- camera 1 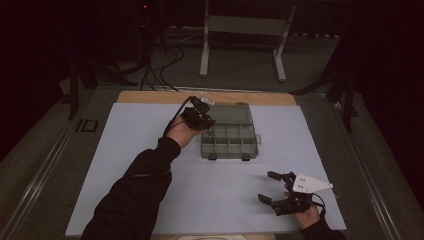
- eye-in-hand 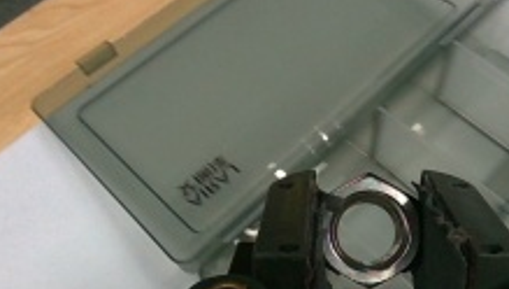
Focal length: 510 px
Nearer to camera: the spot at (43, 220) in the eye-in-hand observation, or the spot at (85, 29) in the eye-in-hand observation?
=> The spot at (43, 220) in the eye-in-hand observation, by the look of it.
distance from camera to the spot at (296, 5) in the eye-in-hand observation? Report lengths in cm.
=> Somewhere near 28.8 centimeters.
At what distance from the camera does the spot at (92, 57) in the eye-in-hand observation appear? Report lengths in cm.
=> Depth: 28.0 centimeters.
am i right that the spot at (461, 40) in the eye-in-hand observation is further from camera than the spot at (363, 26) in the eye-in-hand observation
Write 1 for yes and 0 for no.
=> 0
